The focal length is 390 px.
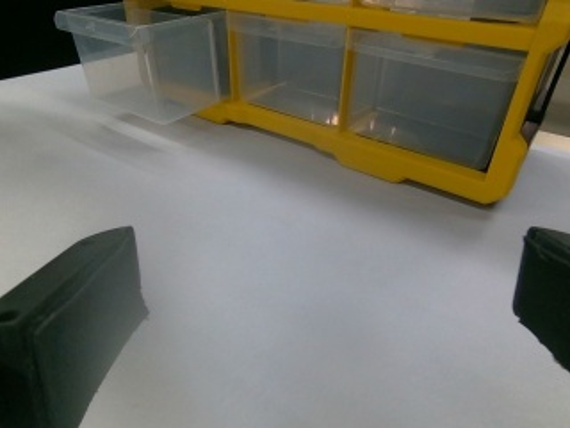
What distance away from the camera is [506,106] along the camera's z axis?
23.8 cm

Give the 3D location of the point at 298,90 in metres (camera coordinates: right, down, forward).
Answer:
(0.012, -0.107, 0.335)

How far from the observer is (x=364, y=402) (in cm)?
15.9

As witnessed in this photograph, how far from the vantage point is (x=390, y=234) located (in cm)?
24.9

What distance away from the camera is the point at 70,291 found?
0.064 meters

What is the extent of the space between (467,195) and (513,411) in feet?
0.496

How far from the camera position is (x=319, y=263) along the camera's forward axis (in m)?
0.227

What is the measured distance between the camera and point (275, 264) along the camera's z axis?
0.226 meters

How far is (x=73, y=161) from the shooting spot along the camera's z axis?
0.325 m

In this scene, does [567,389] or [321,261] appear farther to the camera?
[321,261]

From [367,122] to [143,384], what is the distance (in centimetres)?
24.0

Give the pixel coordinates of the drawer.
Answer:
[148, 56]

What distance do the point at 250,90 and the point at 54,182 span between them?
0.184 m

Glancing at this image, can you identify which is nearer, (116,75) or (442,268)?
(442,268)

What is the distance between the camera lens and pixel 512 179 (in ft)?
0.841

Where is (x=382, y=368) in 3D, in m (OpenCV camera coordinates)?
(0.043, 0.069, 0.172)

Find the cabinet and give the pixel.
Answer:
(412, 152)

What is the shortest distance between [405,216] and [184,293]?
0.154 metres
